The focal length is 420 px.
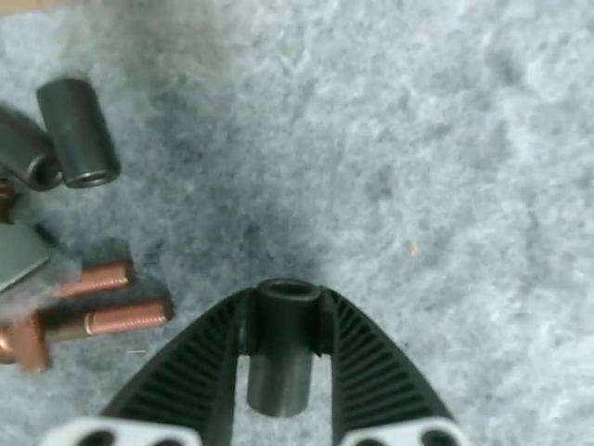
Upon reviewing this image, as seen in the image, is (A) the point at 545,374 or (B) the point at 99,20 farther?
(B) the point at 99,20

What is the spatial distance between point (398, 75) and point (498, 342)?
0.086 metres

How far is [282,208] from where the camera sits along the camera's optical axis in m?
0.139

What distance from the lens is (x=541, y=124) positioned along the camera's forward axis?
4.75 inches

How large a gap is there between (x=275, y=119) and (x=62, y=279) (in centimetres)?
9.4

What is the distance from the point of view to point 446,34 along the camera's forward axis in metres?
0.125

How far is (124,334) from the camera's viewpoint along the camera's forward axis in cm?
15.5

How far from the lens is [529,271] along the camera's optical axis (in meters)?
0.124

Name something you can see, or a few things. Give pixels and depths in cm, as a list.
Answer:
- dark sleeve [279,363]: 10.8 cm

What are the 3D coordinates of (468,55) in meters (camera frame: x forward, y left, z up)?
(0.124, -0.047, 0.049)

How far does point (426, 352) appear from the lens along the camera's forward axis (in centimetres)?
13.2

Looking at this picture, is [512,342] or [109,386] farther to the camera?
[109,386]

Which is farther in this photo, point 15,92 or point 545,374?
point 15,92

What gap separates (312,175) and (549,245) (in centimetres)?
7.4

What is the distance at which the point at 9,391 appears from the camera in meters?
0.168

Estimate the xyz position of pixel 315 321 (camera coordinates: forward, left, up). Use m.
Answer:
(0.112, -0.002, -0.026)

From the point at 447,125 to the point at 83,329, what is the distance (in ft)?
0.462

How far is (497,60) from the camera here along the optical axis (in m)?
0.122
